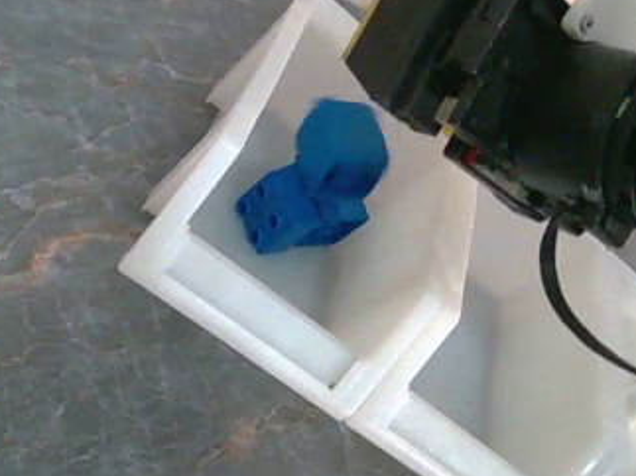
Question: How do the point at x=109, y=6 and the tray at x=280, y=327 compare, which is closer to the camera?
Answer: The tray at x=280, y=327

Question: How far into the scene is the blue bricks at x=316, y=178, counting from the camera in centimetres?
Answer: 37.8 cm

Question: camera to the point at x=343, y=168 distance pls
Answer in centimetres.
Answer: 37.6 cm

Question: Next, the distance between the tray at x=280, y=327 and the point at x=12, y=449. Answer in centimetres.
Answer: 11.3 cm

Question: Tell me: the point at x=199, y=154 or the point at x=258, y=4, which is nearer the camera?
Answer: The point at x=199, y=154

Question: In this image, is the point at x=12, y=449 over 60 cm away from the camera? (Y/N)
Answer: N

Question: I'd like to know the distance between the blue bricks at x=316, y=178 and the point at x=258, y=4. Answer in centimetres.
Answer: 17.7 cm

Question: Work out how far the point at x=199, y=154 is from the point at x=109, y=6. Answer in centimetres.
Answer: 14.5 cm

